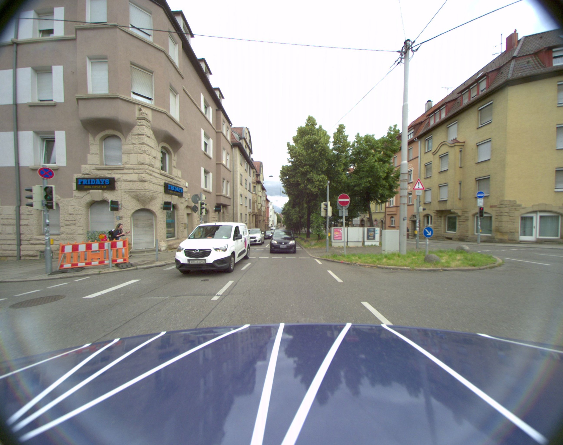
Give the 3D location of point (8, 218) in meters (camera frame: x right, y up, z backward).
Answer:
(-14.20, 0.33, -10.24)

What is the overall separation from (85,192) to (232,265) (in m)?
9.15

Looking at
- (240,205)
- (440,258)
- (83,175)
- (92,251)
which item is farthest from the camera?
(240,205)

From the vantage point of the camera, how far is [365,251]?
13462 mm

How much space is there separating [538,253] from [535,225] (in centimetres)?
786

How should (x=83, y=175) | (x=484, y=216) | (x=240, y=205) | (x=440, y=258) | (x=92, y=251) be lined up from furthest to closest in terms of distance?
(x=240, y=205)
(x=484, y=216)
(x=83, y=175)
(x=440, y=258)
(x=92, y=251)

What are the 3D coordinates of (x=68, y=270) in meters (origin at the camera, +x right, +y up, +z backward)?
(-7.87, -1.70, -7.27)

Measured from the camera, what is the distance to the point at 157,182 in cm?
1080

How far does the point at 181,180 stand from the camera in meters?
13.3

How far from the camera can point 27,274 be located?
7.74 metres

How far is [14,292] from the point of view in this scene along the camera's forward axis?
5.87 metres

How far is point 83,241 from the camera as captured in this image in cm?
1011

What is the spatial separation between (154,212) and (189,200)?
12.3 feet

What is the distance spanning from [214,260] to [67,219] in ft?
32.1

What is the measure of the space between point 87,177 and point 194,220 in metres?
6.56

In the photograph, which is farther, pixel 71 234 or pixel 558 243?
pixel 558 243

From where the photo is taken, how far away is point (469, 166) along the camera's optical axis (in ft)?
63.0

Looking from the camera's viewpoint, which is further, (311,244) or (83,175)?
(311,244)

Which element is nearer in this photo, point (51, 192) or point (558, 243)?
point (51, 192)

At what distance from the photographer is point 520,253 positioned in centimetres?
1073

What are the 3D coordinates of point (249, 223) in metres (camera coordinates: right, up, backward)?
(-6.47, 0.26, -38.42)

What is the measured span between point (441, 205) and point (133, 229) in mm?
27860

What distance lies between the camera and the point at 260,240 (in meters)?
18.1
